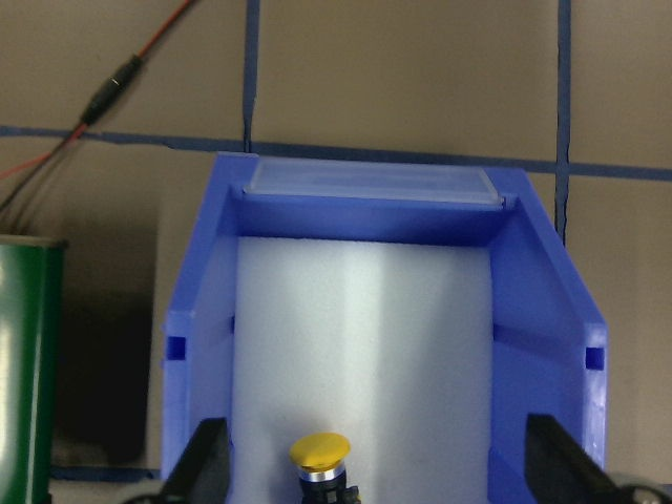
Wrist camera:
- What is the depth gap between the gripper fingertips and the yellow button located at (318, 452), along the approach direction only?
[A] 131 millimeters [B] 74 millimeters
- [A]
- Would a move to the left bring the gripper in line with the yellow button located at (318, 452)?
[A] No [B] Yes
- [B]
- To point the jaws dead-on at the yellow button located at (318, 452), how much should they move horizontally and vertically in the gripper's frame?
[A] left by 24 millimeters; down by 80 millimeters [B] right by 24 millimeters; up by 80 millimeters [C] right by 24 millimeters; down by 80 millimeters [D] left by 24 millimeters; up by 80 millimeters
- [A]
